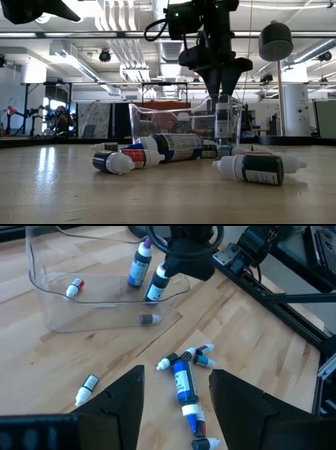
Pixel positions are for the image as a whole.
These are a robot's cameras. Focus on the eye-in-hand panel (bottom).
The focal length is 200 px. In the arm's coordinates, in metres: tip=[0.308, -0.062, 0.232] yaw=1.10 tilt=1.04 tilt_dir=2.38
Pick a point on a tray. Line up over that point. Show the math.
Tray: at (53, 300)
Spot straight below the gripper: (97, 441)
Error right in the picture ≈ -0.122 m
Error up in the picture ≈ 0.232 m
Picture right, in the arm's axes = (cos(yaw), sin(yaw)) = (cos(1.10), sin(1.10)) = (0.454, 0.891)
Picture up, in the arm's axes = (-sin(yaw), cos(yaw)) = (-0.891, 0.454)
Move = error right × picture right + error up × picture up = -0.122 × (0.454, 0.891) + 0.232 × (-0.891, 0.454) = (-0.262, -0.003) m
Target = tip + move = (0.308, -0.062) + (-0.262, -0.003) = (0.046, -0.065) m
Length of the move = √((-0.262)² + (-0.003)²) = 0.262 m
Lined up already (within 0.02 m)? 0.262 ≥ 0.02, so no
